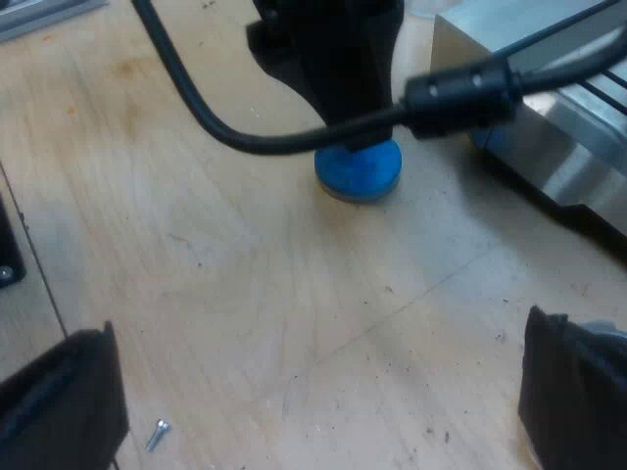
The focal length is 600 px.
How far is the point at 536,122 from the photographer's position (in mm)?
299

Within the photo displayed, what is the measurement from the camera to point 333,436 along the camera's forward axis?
0.256 meters

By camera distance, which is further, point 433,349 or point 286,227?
point 286,227

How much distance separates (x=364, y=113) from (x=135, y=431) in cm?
16.9

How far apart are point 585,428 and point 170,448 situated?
21.0 centimetres

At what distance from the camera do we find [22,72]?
0.436m

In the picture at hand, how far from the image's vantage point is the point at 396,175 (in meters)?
0.336

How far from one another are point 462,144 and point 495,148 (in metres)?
0.036

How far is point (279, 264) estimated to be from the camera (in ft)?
1.029

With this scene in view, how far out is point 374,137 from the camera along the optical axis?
0.267 m

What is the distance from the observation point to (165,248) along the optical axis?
0.326m

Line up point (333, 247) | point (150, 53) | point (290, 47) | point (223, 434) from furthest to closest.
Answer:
1. point (150, 53)
2. point (333, 247)
3. point (223, 434)
4. point (290, 47)

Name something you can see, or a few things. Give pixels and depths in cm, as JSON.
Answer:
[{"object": "small screw", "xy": [157, 435], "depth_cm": 26.2}]

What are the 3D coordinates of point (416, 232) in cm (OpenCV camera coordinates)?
(5.1, -0.7, 32.1)

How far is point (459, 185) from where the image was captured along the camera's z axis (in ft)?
1.113

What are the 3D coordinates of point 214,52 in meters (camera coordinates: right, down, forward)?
(-0.078, -0.140, 0.435)

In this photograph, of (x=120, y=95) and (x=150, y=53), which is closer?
(x=120, y=95)

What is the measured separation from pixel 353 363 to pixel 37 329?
6.21 inches
